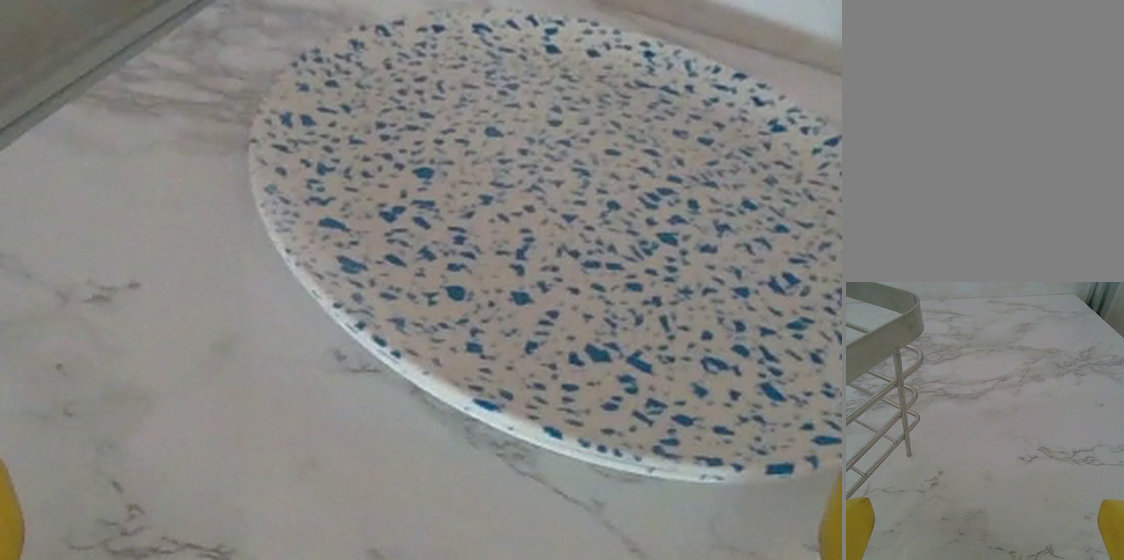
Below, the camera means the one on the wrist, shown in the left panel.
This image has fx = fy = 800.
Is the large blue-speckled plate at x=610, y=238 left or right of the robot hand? right
